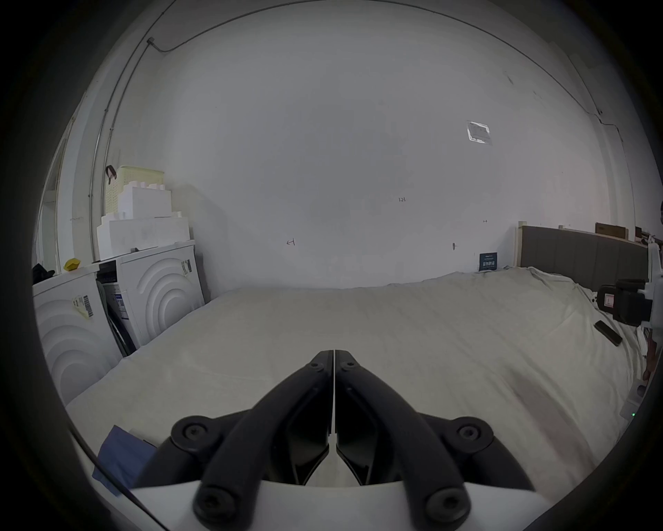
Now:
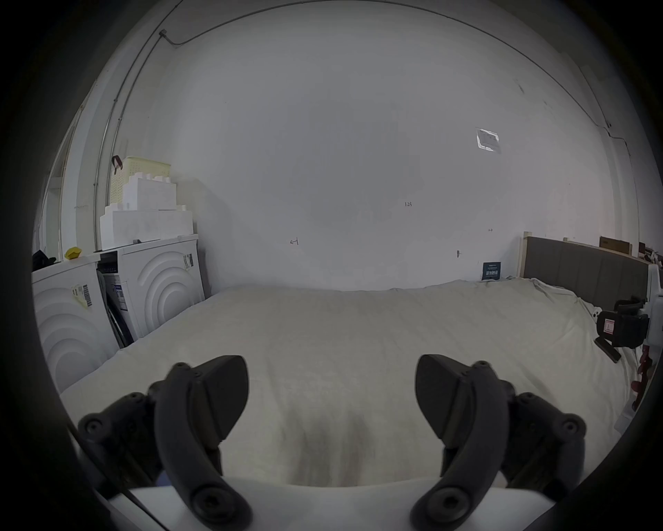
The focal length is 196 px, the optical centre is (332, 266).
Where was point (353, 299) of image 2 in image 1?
[352, 296]
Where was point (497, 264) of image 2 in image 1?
[494, 255]
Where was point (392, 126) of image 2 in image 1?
[382, 123]
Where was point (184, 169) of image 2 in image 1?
[178, 176]
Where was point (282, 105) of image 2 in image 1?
[272, 107]
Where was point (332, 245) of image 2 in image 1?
[328, 244]
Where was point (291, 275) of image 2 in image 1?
[290, 276]
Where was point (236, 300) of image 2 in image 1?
[236, 303]
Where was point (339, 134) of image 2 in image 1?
[331, 134]
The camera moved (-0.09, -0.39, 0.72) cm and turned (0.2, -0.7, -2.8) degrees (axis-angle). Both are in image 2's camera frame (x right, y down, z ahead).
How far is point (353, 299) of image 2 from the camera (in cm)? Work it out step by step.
Same point in image 1: (352, 296)
Lens distortion: small
Without the rotation = (352, 296) rotated by (-0.2, 0.7, 2.8) degrees = (353, 298)
Shift in y = 298 − 299 = -1 px, too small to triangulate
Depth ≈ 87.9 cm
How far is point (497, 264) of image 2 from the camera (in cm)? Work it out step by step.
Same point in image 1: (494, 255)
Lens distortion: too large to triangulate
Depth ≈ 103.2 cm
